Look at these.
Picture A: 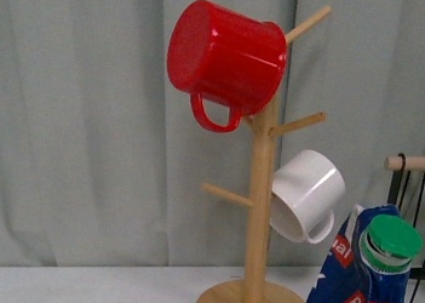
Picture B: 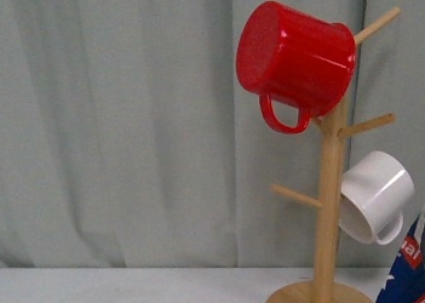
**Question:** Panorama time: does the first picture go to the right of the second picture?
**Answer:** Yes

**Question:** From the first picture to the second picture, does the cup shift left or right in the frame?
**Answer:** Right

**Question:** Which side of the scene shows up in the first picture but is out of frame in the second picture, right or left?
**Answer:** Right

